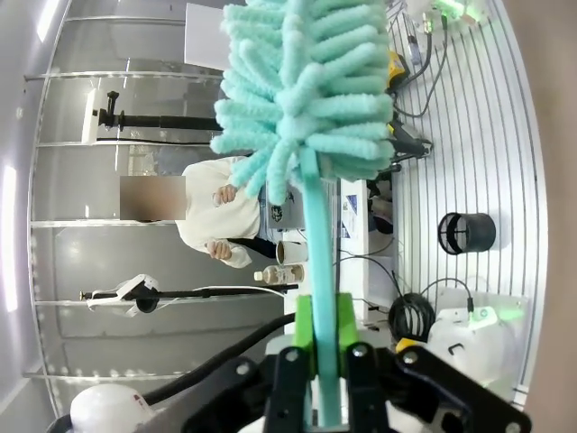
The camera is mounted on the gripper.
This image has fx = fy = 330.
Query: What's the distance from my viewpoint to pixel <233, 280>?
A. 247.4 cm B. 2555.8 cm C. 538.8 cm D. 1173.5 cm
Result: A
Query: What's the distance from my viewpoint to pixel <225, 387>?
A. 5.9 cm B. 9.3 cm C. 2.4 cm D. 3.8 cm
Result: B
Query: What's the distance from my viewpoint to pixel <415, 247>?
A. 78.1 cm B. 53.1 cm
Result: A
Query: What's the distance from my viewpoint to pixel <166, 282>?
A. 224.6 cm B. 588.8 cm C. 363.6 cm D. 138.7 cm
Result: A
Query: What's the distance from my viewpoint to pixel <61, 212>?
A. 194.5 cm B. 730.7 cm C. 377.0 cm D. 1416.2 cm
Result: A
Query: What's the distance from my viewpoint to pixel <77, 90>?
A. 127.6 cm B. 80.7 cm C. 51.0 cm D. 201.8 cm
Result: D
